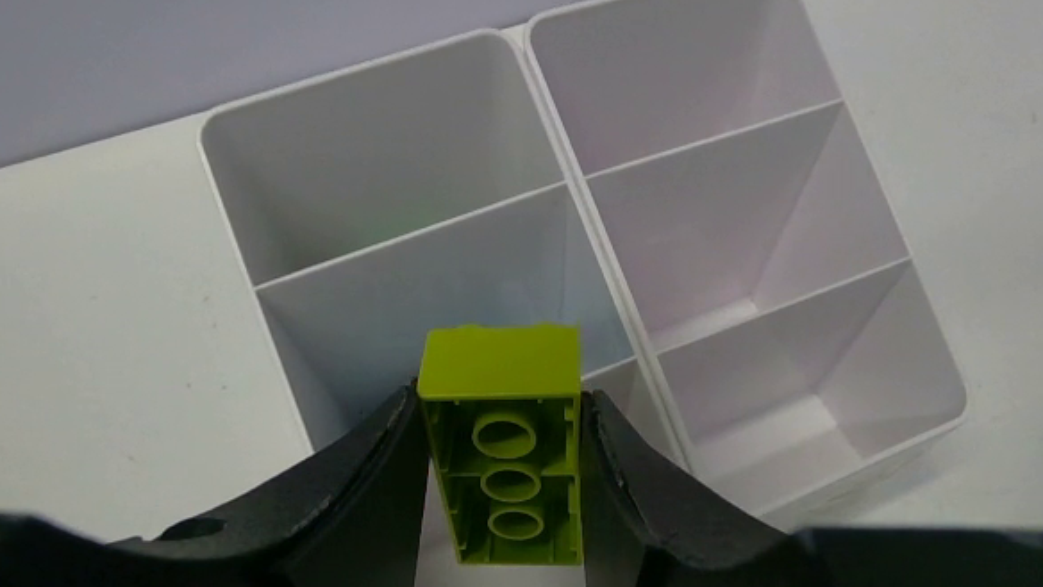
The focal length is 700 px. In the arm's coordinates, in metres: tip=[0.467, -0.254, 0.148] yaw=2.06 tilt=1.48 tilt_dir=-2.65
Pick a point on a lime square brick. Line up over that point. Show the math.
Lime square brick: pixel (500, 389)
Going straight down, the gripper lands at: (503, 401)
Offset right in the image ≈ 0.001 m
Offset up in the image ≈ -0.007 m
Image right, in the arm's axes = (cos(yaw), sin(yaw)) = (cos(2.06), sin(2.06)) = (-0.470, 0.883)
Image up, in the arm's axes = (-sin(yaw), cos(yaw)) = (-0.883, -0.470)
Move = offset right × image right + offset up × image up = 0.001 × (-0.470, 0.883) + (-0.007) × (-0.883, -0.470) = (0.006, 0.004) m
Target = tip + move = (0.467, -0.254) + (0.006, 0.004) = (0.473, -0.250) m
Length of the move = √(0.006² + 0.004²) = 0.007 m
Already lined up (within 0.02 m)? 0.007 < 0.02, so yes
